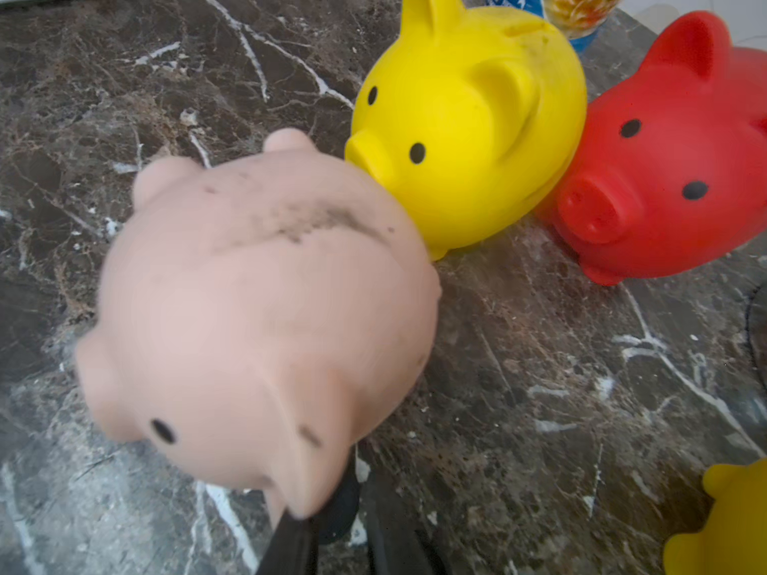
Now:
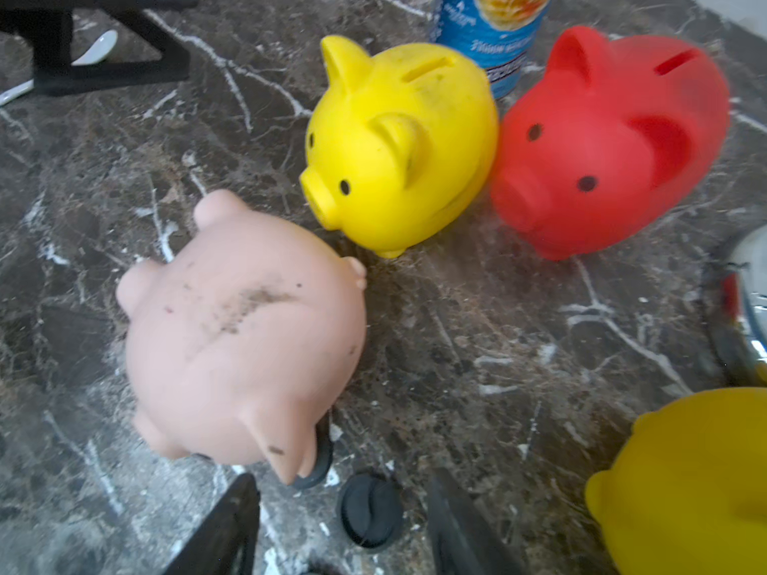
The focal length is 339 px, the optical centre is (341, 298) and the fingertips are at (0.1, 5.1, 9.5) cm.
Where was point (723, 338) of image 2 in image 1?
out of view
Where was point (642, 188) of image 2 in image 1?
[758, 202]
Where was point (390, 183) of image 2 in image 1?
[482, 152]
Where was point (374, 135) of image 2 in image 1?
[471, 87]
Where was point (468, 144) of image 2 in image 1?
[563, 127]
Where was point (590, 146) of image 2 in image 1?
[706, 146]
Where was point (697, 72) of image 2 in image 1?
out of view
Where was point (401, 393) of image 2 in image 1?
[445, 424]
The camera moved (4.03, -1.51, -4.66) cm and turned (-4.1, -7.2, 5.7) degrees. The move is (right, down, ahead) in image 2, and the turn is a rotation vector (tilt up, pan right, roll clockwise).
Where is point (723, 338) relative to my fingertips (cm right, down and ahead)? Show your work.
Same point in image 1: out of view, so can't triangulate
Depth ≈ 20.9 cm
Right of the camera ≈ 23.7 cm
Down from the camera ≈ 2.3 cm
Offset = (right, down, depth) - fingertips = (23.7, 2.3, 20.9) - (0.1, 5.1, 9.5) = (23.6, -2.8, 11.4) cm
Between the fingers? no
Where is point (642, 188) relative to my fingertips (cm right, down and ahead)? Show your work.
Same point in image 1: (758, 202)
Lens distortion: small
With the camera's turn undone = (758, 202) rotated by (4.1, 7.2, -5.7) degrees = (886, 100)
Disparity in x = 886 - 642 = 244 px
Pixels from centre = 886 - 341 = 545 px
Depth = (focal length * move right - pixels from centre * move ahead) / disparity = (339 * 4.03 - 545 * (-4.66)) / 244 = (1366.17 - (-2539.7)) / 244 = 3905.87 / 244 = 16.0 cm
Right of the camera ≈ 14.3 cm
Down from the camera ≈ -4.9 cm
Offset = (right, down, depth) - fingertips = (14.3, -4.9, 16.0) - (0.1, 5.1, 9.5) = (14.2, -10.0, 6.5) cm
Between the fingers? no
